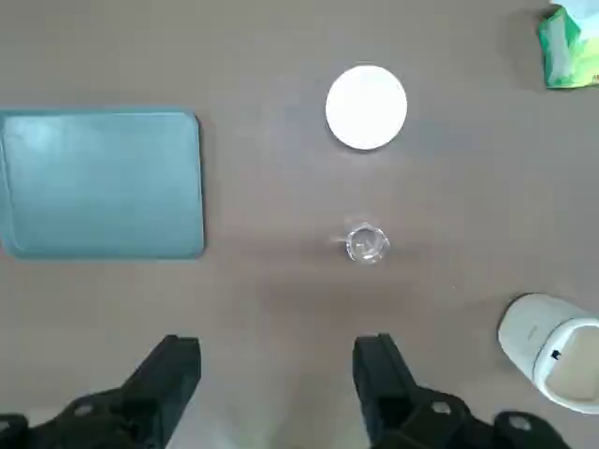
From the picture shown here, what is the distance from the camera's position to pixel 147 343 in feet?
2.131

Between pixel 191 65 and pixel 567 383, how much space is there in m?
0.740

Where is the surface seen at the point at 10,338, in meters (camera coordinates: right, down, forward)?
(-0.534, 0.201, 0.658)

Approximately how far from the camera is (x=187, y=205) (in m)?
0.601

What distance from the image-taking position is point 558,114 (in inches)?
22.20

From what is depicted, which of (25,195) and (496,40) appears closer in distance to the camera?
(496,40)

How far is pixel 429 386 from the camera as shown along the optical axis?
2.134 feet

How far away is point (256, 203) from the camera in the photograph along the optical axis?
602 millimetres

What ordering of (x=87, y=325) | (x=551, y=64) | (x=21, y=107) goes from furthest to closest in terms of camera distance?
(x=87, y=325) > (x=21, y=107) > (x=551, y=64)

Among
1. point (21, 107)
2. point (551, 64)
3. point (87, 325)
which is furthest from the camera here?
point (87, 325)

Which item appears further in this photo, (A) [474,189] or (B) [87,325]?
(B) [87,325]

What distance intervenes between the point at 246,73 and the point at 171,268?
0.348 meters

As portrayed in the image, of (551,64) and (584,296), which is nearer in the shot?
(551,64)

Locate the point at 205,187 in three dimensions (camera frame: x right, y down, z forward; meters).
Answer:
(-0.161, -0.068, 0.600)

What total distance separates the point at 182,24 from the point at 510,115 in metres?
0.533

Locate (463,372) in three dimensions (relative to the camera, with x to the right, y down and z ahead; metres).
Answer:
(0.288, 0.258, 0.641)

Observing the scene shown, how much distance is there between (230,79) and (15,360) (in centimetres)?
64.4

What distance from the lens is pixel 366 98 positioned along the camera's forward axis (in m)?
0.549

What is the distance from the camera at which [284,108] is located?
22.65 inches

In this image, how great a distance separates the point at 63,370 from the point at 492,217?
2.665 feet

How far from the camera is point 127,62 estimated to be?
57.1 centimetres

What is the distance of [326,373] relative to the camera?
0.650 metres

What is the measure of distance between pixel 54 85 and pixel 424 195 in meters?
0.626
